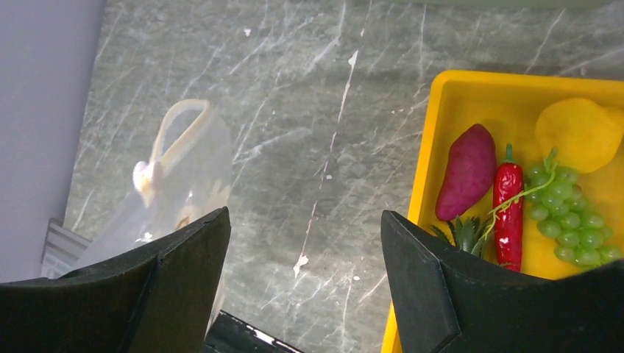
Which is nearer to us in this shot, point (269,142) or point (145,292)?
Point (145,292).

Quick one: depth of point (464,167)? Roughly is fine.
34 centimeters.

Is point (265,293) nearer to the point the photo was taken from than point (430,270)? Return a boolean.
False

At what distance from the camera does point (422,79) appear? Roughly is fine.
40 centimeters.

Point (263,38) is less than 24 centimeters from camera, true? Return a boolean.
False

